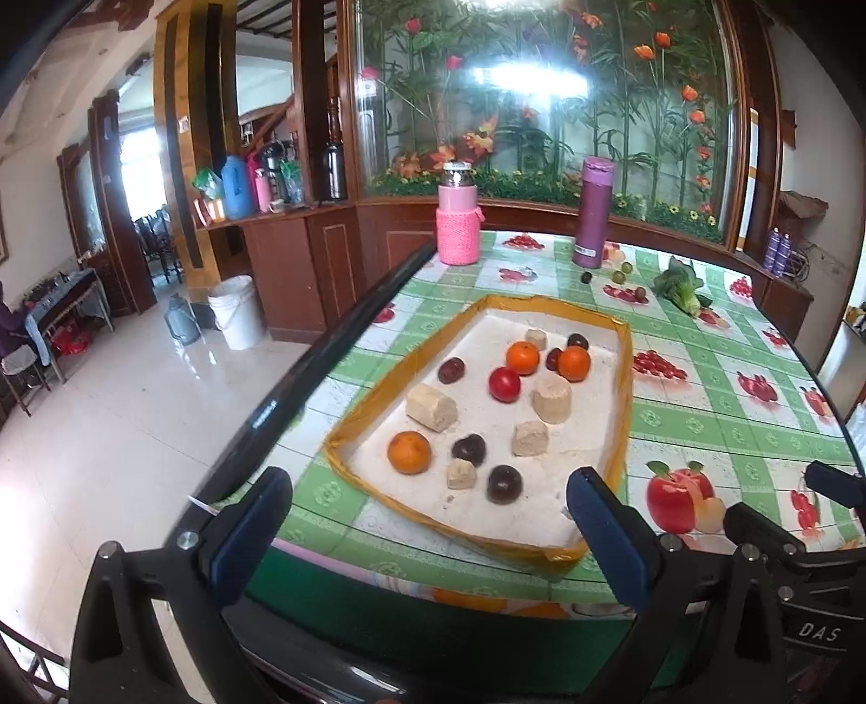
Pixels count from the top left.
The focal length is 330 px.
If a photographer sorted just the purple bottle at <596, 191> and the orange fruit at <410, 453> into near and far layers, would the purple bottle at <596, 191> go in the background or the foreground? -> The background
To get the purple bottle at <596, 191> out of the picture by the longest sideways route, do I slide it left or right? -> Left
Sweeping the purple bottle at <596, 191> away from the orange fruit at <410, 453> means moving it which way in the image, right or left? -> Right
